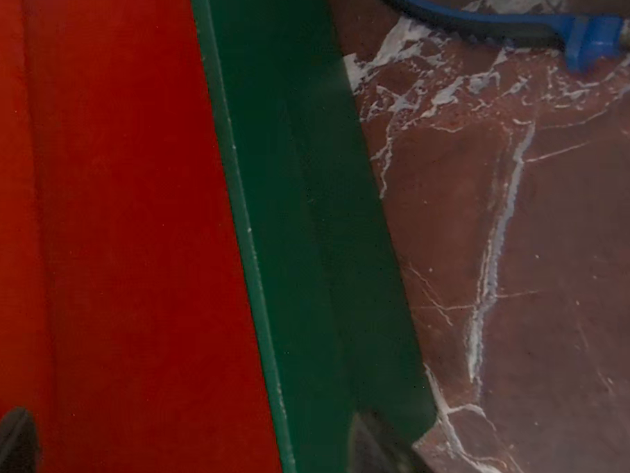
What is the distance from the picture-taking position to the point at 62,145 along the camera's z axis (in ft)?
0.38

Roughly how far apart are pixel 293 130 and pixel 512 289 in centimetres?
11.9

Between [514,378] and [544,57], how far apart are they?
0.13m

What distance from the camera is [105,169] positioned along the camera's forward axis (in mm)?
128

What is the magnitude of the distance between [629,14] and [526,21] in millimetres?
36

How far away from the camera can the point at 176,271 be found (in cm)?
14.3

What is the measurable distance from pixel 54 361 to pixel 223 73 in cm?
11.8

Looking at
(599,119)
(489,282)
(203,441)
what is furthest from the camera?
(489,282)

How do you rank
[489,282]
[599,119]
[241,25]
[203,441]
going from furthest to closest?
[489,282]
[599,119]
[241,25]
[203,441]

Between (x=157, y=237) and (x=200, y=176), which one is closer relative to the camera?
(x=157, y=237)

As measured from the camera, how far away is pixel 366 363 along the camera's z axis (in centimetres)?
22.0

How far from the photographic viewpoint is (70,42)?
4.92 inches

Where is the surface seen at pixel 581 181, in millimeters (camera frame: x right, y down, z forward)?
(105, -24, 231)

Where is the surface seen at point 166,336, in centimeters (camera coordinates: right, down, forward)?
(-4.4, 2.7, 13.4)

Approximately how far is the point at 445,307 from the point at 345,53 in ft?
0.46

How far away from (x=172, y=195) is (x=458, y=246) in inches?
6.18

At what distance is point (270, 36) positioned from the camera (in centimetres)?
21.5

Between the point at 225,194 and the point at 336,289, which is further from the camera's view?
the point at 336,289

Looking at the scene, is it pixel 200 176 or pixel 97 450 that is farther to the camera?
pixel 200 176

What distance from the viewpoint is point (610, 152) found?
22.5cm

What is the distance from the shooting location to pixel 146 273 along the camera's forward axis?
0.13m

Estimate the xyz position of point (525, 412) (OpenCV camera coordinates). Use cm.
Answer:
(8.5, 6.8, 24.8)

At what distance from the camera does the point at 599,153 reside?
22.7 centimetres
